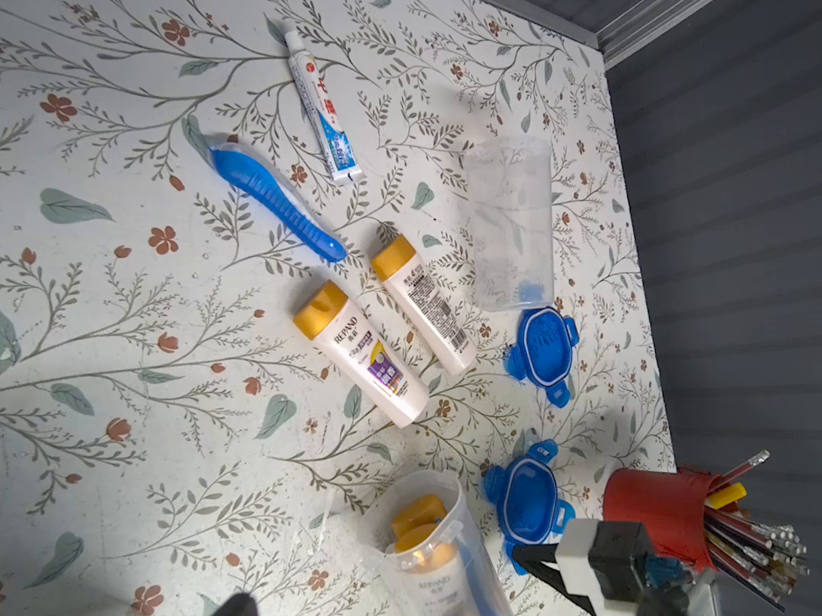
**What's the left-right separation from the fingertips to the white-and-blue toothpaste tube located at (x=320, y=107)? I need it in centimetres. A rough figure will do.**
9 centimeters to the left

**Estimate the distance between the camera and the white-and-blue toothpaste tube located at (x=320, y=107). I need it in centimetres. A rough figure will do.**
34 centimeters

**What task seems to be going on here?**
Toiletries seem to be getting sorted or packed into clear plastic containers.

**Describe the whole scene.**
A white surface with a floral and leaf pattern holds an assortment of toiletries, including bottles with golden-yellow caps, a tube and a blue toothbrush case. Clear plastic containers and blue clip lids are also set out, and one of the containers already has items inside. A red cup full of pens or brushes stands near a grey ridged panel at the right.

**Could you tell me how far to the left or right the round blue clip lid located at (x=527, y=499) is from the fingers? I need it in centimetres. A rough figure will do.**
9 centimeters to the right

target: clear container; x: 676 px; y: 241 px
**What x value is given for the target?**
The x value given for the target is 676 px.

